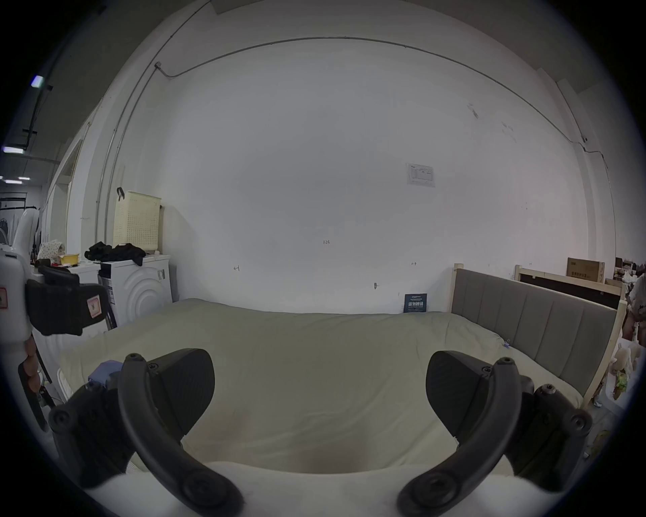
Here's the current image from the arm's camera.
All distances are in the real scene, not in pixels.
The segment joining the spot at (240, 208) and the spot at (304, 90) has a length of 3.7 ft.
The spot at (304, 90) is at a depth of 3.8 ft.
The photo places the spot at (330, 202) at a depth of 4.0 ft.
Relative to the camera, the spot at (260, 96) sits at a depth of 3.9 ft.
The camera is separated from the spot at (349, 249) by 4.1 ft.
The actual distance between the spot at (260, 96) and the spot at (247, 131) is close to 1.3 ft.
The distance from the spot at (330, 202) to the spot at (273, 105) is 3.2 ft.
